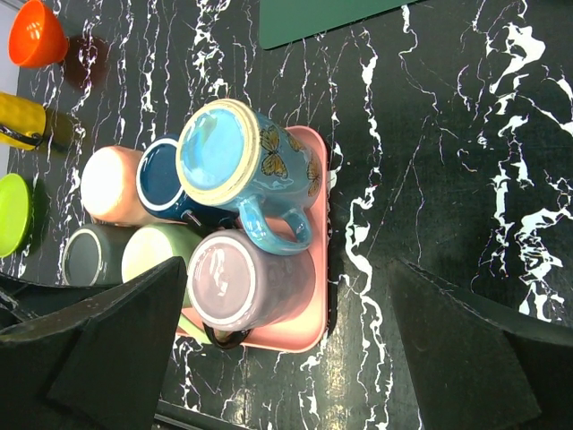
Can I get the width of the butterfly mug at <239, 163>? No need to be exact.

8 centimetres, roughly.

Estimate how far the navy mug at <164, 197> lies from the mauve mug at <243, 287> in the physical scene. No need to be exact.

I get 12 centimetres.

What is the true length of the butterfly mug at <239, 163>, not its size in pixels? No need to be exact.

I'd put the butterfly mug at <239, 163> at 13 centimetres.

